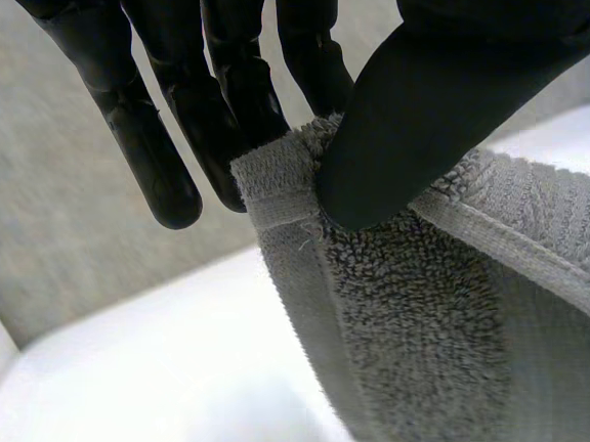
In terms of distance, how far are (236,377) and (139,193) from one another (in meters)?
0.40

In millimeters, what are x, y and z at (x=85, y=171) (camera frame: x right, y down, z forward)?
(-331, -79, 628)

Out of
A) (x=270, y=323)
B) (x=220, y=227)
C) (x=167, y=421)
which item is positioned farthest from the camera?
(x=220, y=227)

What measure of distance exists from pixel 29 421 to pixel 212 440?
0.26 m

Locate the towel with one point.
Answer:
[423,355]

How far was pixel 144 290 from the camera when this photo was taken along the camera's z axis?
0.69m

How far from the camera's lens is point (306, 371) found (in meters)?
0.35

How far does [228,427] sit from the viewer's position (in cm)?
31.8

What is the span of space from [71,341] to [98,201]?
0.22 m

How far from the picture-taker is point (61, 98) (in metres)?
0.60

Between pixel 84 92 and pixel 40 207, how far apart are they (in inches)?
7.54

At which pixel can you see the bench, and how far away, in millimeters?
(167, 377), 417 millimeters

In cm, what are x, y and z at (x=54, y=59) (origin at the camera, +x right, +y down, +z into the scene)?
(-35.6, -24.0, 58.4)

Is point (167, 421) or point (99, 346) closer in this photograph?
point (167, 421)

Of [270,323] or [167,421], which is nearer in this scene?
[167,421]

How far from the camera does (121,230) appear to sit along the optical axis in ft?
2.17

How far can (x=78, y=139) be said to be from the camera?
61.6cm

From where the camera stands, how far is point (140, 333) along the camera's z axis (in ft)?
1.77

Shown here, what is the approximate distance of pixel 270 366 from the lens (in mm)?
373
